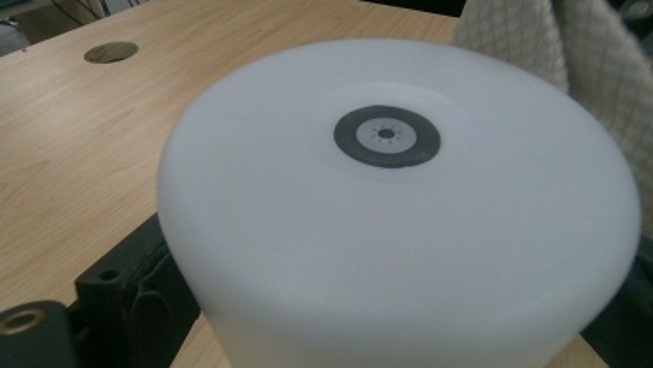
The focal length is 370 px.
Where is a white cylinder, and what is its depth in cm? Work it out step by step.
Location: (397, 220)
Edges: (160, 220), (640, 220)
Span in pixels = 640 - 160 = 480 px
Actual span ≈ 7.1 cm
Distance = focal length × actual span / span in pixels = 370 × 7.1 / 480 = 5.5 cm
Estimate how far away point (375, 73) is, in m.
0.076
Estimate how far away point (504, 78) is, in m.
0.074
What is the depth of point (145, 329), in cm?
6.6
